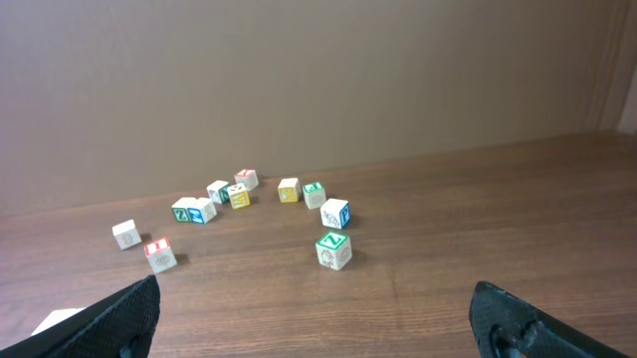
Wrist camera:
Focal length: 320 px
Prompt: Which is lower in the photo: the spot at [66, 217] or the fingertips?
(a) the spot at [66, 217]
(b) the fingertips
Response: (b)

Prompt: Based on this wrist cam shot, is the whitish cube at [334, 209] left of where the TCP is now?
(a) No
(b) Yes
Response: (a)

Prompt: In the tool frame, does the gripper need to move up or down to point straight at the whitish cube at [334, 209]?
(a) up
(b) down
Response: (b)

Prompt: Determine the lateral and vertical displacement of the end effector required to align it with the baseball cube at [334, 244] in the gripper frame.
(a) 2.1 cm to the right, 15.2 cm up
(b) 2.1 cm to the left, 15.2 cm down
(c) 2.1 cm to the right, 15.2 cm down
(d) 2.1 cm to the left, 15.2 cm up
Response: (c)

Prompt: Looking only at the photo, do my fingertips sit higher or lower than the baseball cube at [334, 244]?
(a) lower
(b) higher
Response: (a)

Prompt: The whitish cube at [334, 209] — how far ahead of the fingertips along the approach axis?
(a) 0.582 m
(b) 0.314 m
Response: (b)

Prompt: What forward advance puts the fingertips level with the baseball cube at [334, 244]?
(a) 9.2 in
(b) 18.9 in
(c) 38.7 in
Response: (a)

